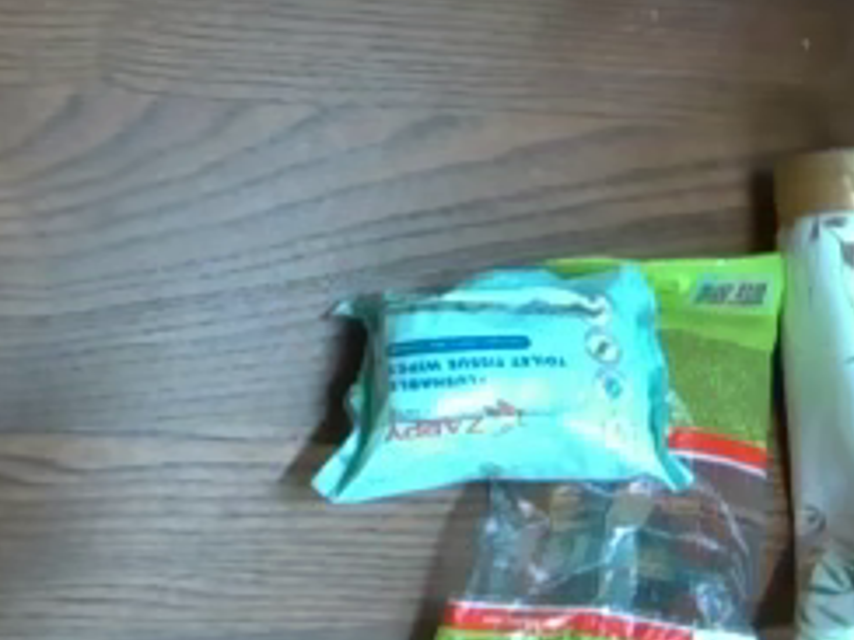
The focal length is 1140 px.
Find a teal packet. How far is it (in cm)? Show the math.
Pixel: (505, 389)
Edge pixels: (351, 389), (665, 376)
Size in the image = sqrt((665 - 351)**2 + (389 - 376)**2) = 314 px
True size ~ 10.9 cm
Distance = focal length * true size / size in the image = 1140 * 10.9 / 314 = 39.6 cm
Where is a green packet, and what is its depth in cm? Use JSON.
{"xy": [607, 599], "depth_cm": 40.8}
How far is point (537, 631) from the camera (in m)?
0.405
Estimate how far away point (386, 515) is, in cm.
42.2
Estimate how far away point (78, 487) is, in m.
0.398
